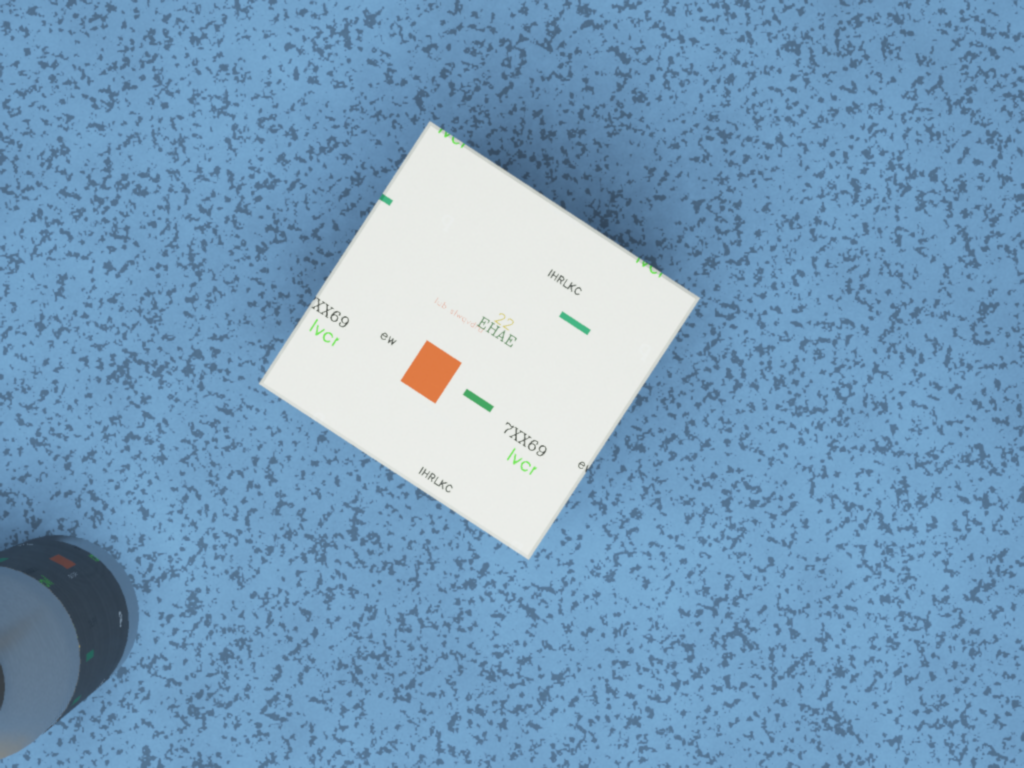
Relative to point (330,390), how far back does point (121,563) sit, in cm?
12.3 cm

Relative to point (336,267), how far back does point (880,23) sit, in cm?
12.0 cm

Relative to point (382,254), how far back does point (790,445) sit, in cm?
12.3 cm

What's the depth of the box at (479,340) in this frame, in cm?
42.9 cm

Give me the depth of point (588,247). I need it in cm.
42.8 cm

